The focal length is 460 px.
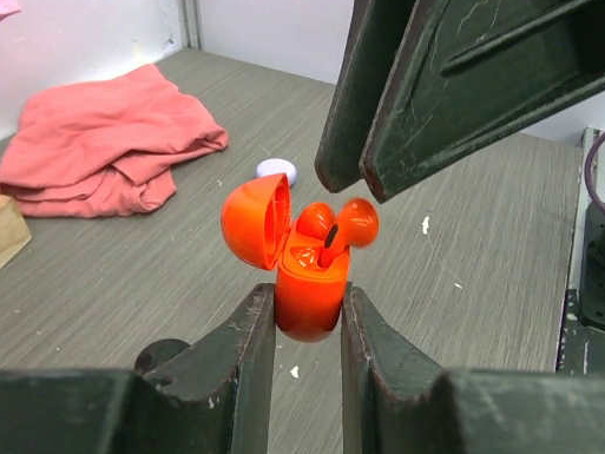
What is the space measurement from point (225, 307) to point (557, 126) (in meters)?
0.598

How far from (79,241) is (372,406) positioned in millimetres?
474

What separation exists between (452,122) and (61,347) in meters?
0.373

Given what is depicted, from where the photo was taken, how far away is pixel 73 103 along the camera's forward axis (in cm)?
62.6

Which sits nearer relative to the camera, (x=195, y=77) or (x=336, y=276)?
(x=336, y=276)

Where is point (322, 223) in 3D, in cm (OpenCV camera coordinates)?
(0.6, -0.1, 13.9)

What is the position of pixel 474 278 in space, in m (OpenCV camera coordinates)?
(0.171, 0.052, 0.453)

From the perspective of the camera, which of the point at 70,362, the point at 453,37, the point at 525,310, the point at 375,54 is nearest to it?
the point at 453,37

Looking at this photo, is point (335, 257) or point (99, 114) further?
point (99, 114)

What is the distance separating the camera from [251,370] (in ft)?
0.300

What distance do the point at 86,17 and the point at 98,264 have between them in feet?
1.510

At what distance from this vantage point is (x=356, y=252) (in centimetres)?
47.7

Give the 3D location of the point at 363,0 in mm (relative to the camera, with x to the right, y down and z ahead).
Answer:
(21, -76, 157)

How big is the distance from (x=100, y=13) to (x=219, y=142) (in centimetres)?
33.0

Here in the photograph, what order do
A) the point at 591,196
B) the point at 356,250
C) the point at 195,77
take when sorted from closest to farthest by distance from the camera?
the point at 356,250 → the point at 591,196 → the point at 195,77

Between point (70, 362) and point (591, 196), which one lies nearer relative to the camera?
point (70, 362)

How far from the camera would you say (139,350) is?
1.246 feet

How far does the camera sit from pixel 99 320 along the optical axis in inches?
15.82

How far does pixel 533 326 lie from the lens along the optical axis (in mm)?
410

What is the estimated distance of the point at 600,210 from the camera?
1.690 feet

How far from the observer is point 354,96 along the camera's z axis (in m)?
0.153

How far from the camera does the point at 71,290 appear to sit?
1.399 ft

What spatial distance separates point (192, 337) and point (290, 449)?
127 millimetres
